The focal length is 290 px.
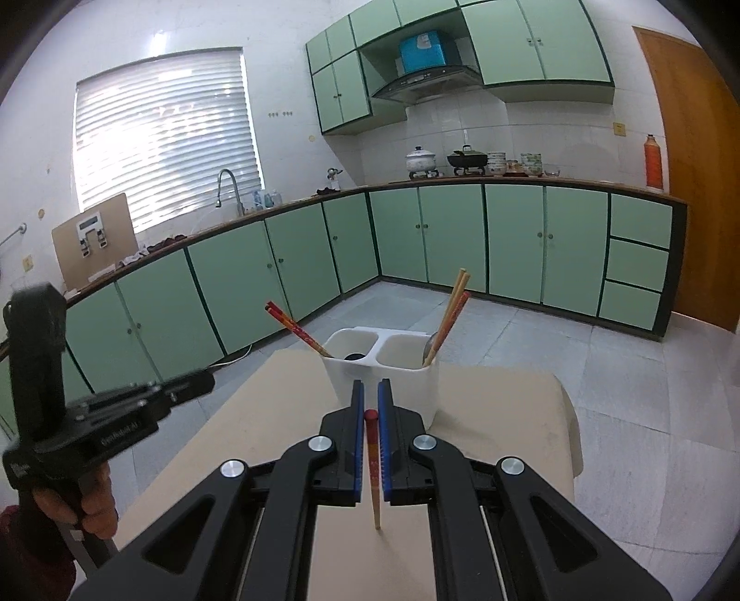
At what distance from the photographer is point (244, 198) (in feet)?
6.204

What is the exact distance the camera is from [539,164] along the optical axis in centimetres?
120.2

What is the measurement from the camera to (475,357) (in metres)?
1.277

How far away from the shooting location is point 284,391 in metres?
0.495

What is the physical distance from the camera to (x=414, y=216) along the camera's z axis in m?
1.862

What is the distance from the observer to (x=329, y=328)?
1770 mm

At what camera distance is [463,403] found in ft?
1.317

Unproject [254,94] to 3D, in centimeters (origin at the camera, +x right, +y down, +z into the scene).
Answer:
(-94.6, -180.1, 165.0)

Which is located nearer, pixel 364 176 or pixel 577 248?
pixel 577 248

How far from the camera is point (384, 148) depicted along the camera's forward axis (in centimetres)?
236.3

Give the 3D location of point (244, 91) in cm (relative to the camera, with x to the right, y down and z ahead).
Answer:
(-101.3, -180.3, 158.9)

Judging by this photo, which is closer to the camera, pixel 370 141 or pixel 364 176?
pixel 370 141

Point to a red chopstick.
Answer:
[373,467]

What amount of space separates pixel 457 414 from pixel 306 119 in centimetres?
262.5

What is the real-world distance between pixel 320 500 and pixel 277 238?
1699mm

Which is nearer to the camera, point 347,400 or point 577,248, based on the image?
point 347,400

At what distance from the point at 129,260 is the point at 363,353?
1.468 meters

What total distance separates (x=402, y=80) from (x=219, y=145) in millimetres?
1402
